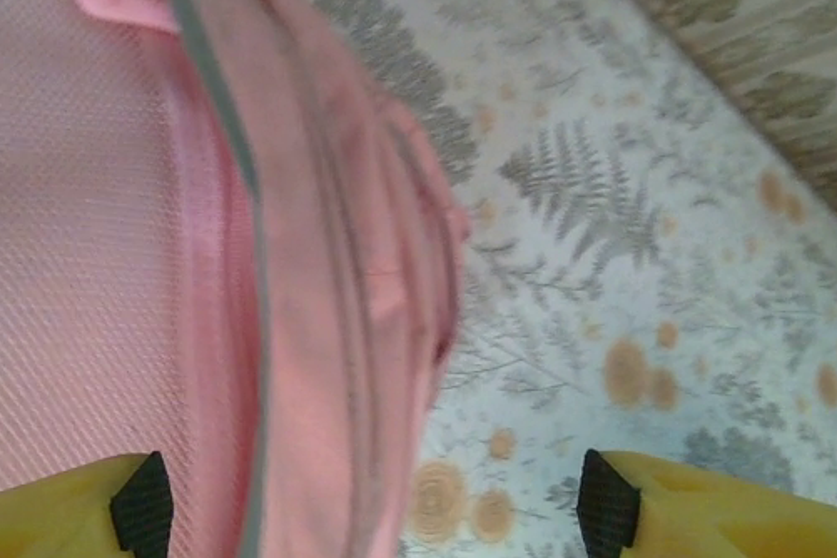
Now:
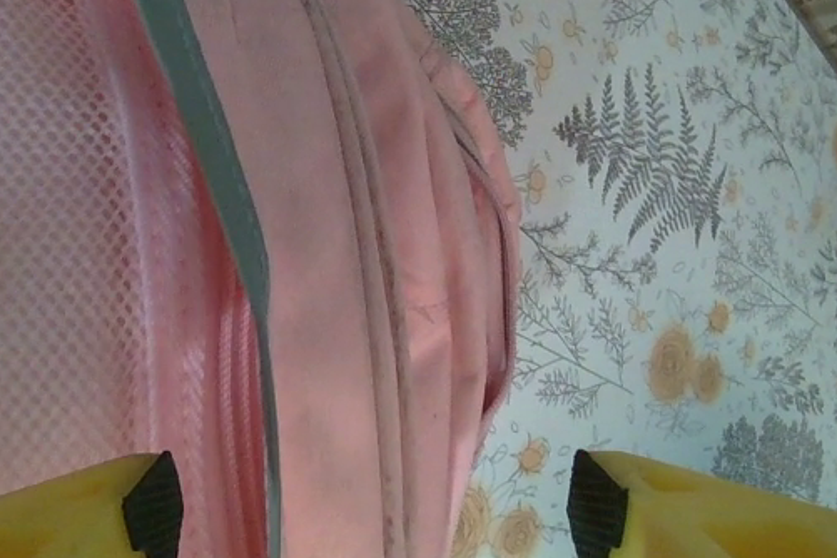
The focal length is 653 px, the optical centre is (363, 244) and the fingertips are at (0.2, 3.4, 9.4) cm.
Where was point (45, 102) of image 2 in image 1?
[125, 94]
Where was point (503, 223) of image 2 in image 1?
[444, 219]
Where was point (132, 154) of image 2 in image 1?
[178, 123]
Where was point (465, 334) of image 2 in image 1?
[414, 296]
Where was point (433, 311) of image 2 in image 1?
[390, 277]
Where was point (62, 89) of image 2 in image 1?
[135, 88]
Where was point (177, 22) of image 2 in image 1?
[208, 54]
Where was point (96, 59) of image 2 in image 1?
[154, 72]
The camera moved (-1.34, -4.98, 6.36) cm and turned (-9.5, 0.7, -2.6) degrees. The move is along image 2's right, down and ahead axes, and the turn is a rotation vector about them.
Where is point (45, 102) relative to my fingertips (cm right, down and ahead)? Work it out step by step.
In image 1: (125, 94)
Lens distortion: small
Without the rotation = (125, 94) rotated by (9.5, -0.7, 2.6) degrees = (112, -38)
Parallax in y = -38 - 102 = -140 px
Pixels from centre = -38 - 244 = -282 px
Depth = (focal length · move down - pixels from centre · move ahead) / parallax = (653 · (-4.98) - (-282) · 6.36) / (-140) = (-3251.94 - (-1793.52)) / (-140) = -1458.42 / (-140) = 10.4 cm
Right of the camera = (x - centre x) · depth / focal length = (45 - 363) · 10.4 / 653 = -5.1 cm
Down from the camera = (y - centre y) · depth / focal length = (102 - 244) · 10.4 / 653 = -2.3 cm
Offset = (right, down, depth) - fingertips = (-5.1, -2.3, 10.4) - (0.2, 3.4, 9.4) = (-5.3, -5.7, 1.0) cm
Between the fingers? no
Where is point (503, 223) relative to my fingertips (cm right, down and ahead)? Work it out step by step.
In image 1: (444, 219)
Lens distortion: small
Without the rotation = (444, 219) rotated by (9.5, -0.7, 2.6) degrees = (441, 113)
Parallax in y = 113 - 223 = -110 px
Pixels from centre = 113 - 244 = -131 px
Depth = (focal length · move down - pixels from centre · move ahead) / parallax = (653 · (-4.98) - (-131) · 6.36) / (-110) = (-3251.94 - (-833.16)) / (-110) = -2418.78 / (-110) = 22.0 cm
Right of the camera = (x - centre x) · depth / focal length = (503 - 363) · 22.0 / 653 = 4.7 cm
Down from the camera = (y - centre y) · depth / focal length = (223 - 244) · 22.0 / 653 = -0.7 cm
Offset = (right, down, depth) - fingertips = (4.7, -0.7, 22.0) - (0.2, 3.4, 9.4) = (4.5, -4.1, 12.6) cm
Between the fingers? no
